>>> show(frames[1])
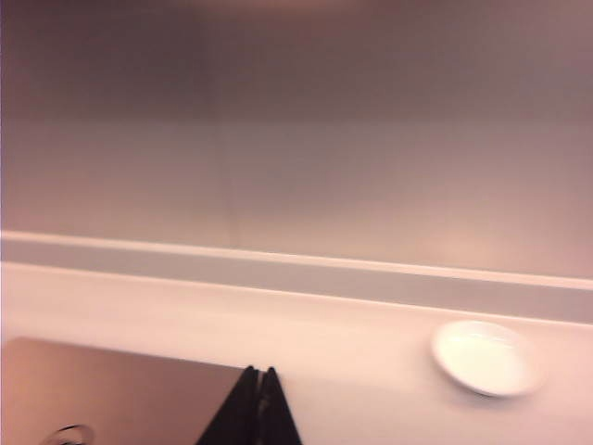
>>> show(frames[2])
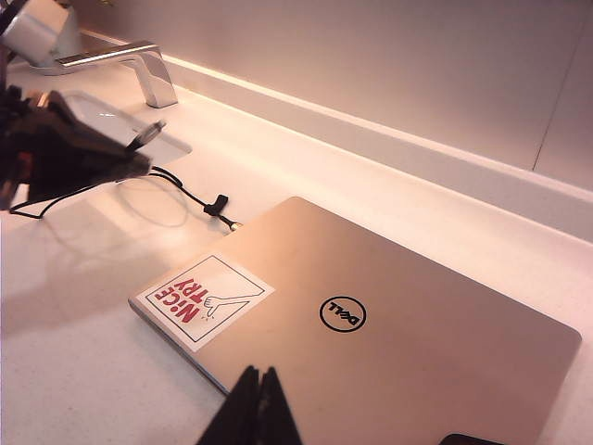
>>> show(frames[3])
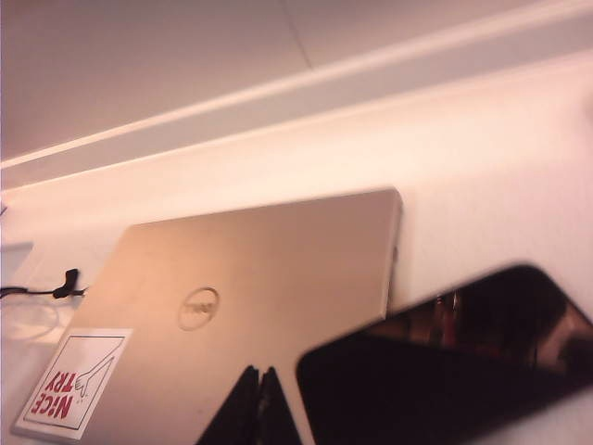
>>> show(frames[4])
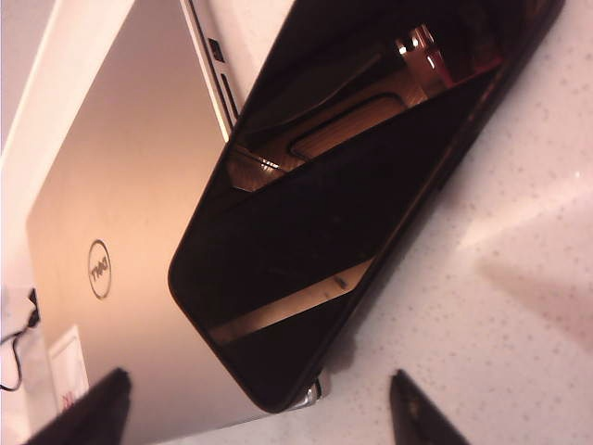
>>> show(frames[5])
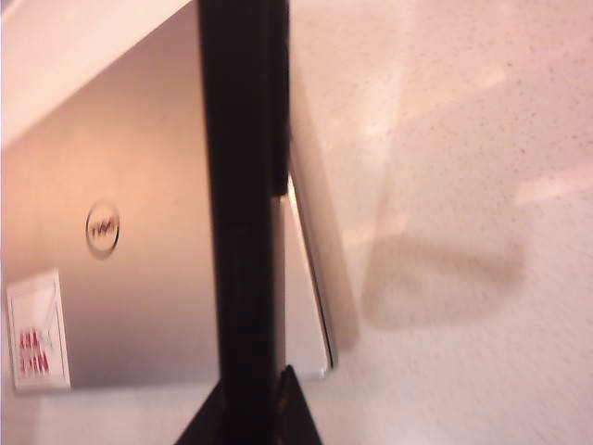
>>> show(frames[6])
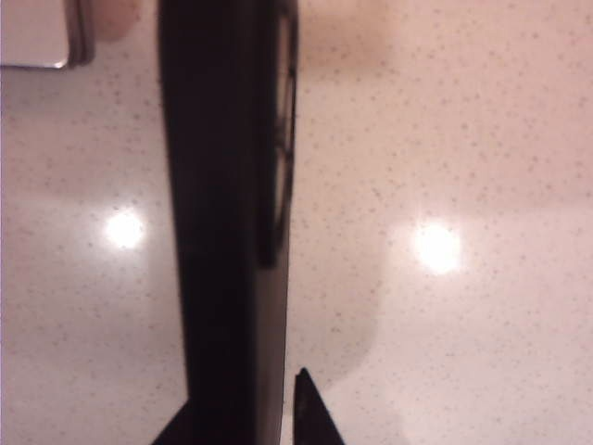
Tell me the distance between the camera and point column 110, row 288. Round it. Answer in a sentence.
Measured from the camera, point column 110, row 288 is 6 in away.
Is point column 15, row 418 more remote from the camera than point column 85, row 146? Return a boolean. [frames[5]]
True
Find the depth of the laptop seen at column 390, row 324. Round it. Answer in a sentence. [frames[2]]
From where the picture was taken, the laptop seen at column 390, row 324 is about 14 in away.
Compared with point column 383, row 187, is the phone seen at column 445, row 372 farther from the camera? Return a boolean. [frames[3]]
False
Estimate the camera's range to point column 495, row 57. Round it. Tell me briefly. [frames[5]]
Point column 495, row 57 is at a depth of 7 in.
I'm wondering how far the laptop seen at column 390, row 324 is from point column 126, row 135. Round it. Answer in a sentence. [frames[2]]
The real-world distance between point column 126, row 135 and the laptop seen at column 390, row 324 is approximately 22 in.
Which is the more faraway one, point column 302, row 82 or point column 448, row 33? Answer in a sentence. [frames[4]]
Seen from the camera, of point column 302, row 82 and point column 448, row 33 the further one is point column 302, row 82.
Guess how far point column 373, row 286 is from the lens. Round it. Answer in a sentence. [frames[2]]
Looking through the camera, point column 373, row 286 is about 15 in away.
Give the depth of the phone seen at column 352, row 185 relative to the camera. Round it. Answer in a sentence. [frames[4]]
From where the picture was taken, the phone seen at column 352, row 185 is about 5 in away.
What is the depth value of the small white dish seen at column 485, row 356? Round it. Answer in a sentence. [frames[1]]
The depth of the small white dish seen at column 485, row 356 is 18 in.
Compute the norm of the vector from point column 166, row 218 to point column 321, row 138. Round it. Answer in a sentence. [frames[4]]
The Euclidean distance from point column 166, row 218 to point column 321, row 138 measures 4 in.
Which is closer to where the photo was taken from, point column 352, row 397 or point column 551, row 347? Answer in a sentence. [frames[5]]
Looking at point column 352, row 397 and point column 551, row 347, what sits nearer the lens is point column 551, row 347.
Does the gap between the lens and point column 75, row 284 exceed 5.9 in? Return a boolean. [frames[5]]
True
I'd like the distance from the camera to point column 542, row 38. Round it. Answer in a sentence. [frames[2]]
Point column 542, row 38 lies at roughly 17 in from the camera.
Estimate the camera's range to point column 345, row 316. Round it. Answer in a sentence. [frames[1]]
Relative to the camera, point column 345, row 316 sits at a depth of 21 in.
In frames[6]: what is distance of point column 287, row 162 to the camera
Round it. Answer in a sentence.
Relative to the camera, point column 287, row 162 sits at a depth of 5 in.
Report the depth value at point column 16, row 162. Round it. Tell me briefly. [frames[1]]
Point column 16, row 162 is at a depth of 24 in.
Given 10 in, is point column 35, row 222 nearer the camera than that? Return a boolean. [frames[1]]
False
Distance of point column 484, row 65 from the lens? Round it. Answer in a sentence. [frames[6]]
From the lens, point column 484, row 65 is about 5 in away.
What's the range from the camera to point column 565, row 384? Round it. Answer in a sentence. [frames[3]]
The camera is separated from point column 565, row 384 by 9 in.
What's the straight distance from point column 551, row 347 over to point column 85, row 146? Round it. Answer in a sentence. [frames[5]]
Point column 551, row 347 and point column 85, row 146 are 12 in apart.
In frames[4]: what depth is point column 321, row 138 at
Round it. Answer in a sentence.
The z-distance from the camera to point column 321, row 138 is 6 in.
